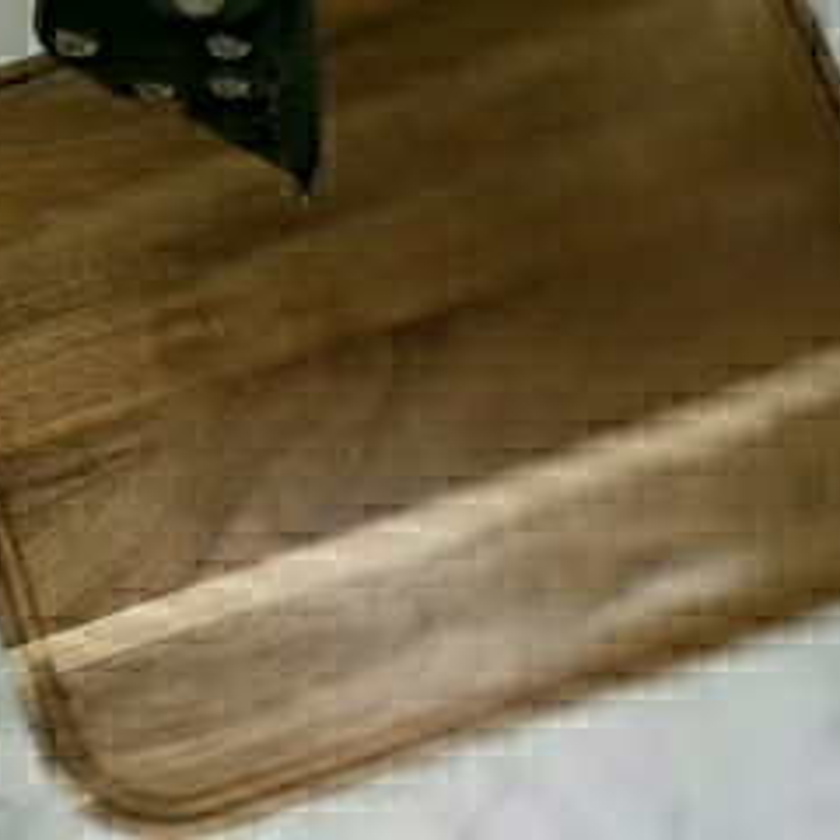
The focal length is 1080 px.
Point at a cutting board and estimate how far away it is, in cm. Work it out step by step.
Location: (428, 439)
Edges: (326, 60), (553, 704)
Size in the image = √((553 - 326)² + (704 - 60)²) = 683 px
Real size ≈ 27.5 cm
Depth = focal length × real size / size in the image = 1080 × 27.5 / 683 = 43.5 cm
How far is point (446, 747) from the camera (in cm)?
41.4
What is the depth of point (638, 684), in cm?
42.2
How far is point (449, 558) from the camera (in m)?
0.421
